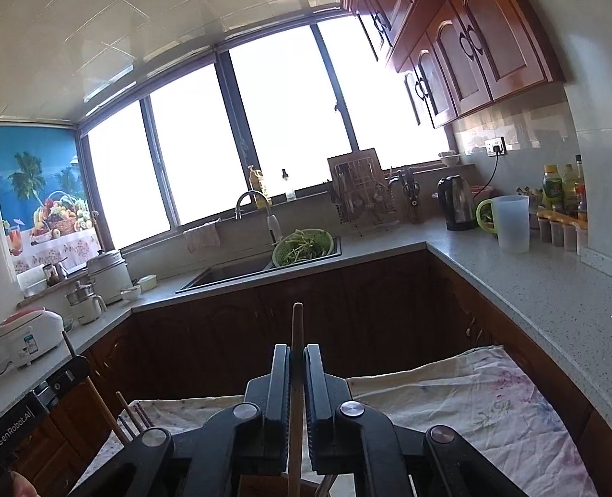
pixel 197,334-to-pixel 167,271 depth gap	0.54 meters
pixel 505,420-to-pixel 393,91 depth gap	1.36 meters
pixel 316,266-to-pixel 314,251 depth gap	0.21 meters
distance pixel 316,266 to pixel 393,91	1.30 meters
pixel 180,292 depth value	1.32 meters
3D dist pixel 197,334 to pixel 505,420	1.29 meters
